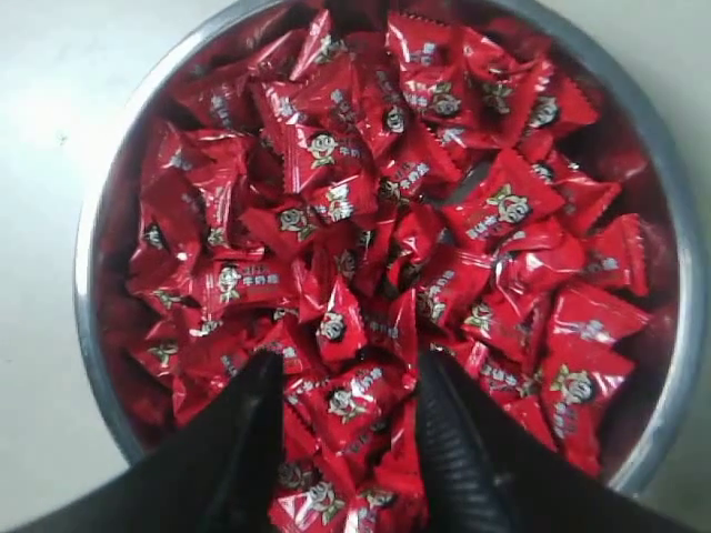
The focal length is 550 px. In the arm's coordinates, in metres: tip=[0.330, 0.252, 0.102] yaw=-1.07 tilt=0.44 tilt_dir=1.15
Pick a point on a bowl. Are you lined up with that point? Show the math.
Bowl: at (628, 149)
Spot straight below the gripper: (413, 324)
Gap right in the picture ≈ 0.073 m
Gap up in the picture ≈ 0.066 m
Picture right, in the arm's axes = (cos(yaw), sin(yaw)) = (cos(-1.07), sin(-1.07)) = (0.480, -0.877)
Picture up, in the arm's axes = (-sin(yaw), cos(yaw)) = (0.877, 0.480)
Move = gap right * picture right + gap up * picture up = 0.073 * (0.480, -0.877) + 0.066 * (0.877, 0.480) = (0.093, -0.032) m
New position = tip + move = (0.330, 0.252) + (0.093, -0.032) = (0.423, 0.220) m
Distance to move = sqrt(0.093^2 + (-0.032)^2) = 0.098 m
Lined up (within 0.02 m)? 0.098 >= 0.02, so no
